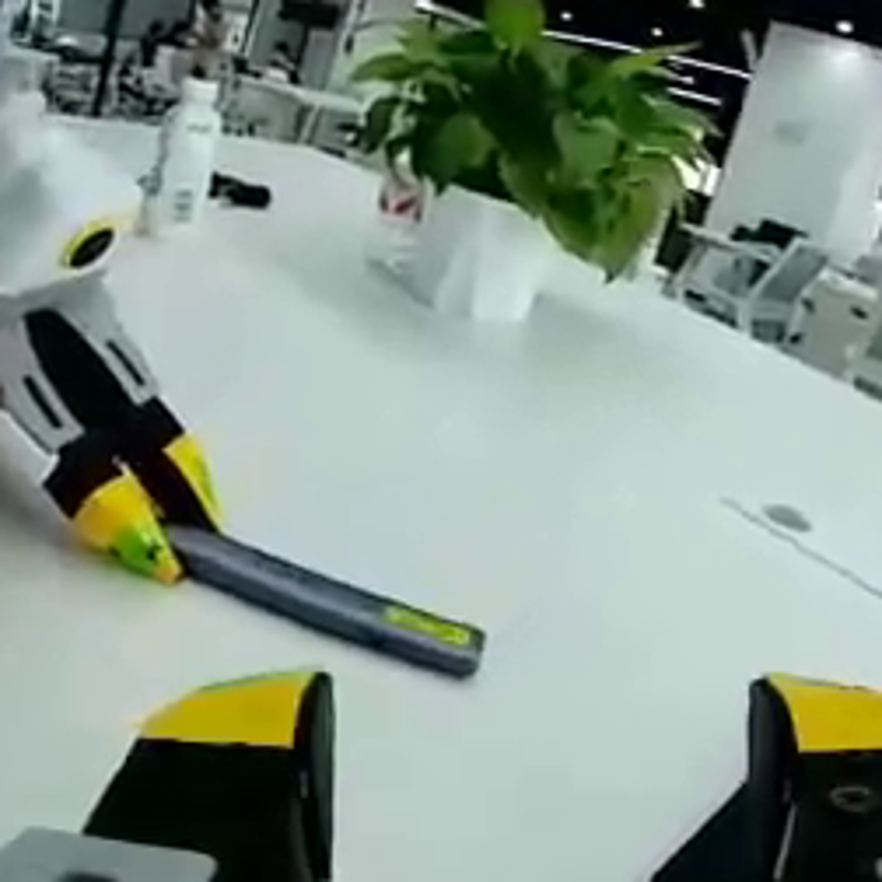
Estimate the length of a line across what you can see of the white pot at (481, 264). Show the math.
True size ≈ 13.9 cm
Edges: (416, 237), (542, 279)
Apparent size = √((542 − 416)² + (279 − 237)²) = 133 px
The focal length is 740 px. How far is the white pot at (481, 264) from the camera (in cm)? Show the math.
Distance = focal length × true size ÷ apparent size = 740 × 13.9 ÷ 133 = 77.3 cm
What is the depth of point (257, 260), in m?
0.72
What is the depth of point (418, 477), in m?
0.41
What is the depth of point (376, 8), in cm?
519.1
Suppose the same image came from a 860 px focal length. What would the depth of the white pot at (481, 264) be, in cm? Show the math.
Distance = focal length × true size ÷ apparent size = 860 × 13.9 ÷ 133 = 89.9 cm
